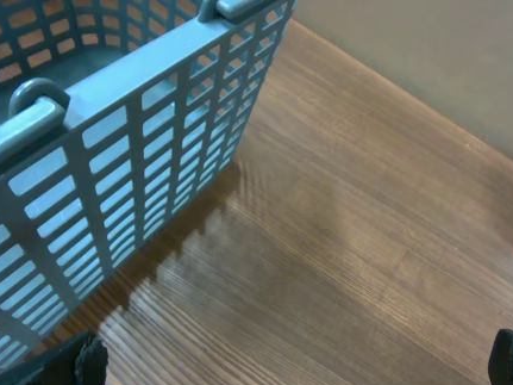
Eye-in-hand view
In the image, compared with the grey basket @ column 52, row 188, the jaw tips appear lower.
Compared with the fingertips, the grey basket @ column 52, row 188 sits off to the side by 11.5 cm left.
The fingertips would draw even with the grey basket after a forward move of 9.7 cm.
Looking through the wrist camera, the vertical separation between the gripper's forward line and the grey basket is 0.4 cm up.
